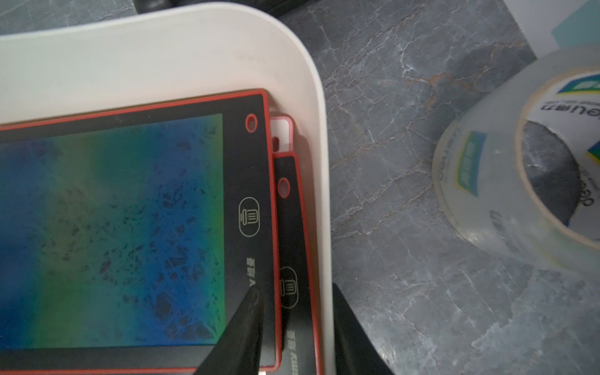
Is a rightward sweep from the image centre the one that risks meeting the tablet near x=138, y=228?
A) no
B) yes
Answer: A) no
Starting from the centre of the picture, which direction leads toward the tablet near x=138, y=228, left or right?
A) left
B) right
Answer: A) left
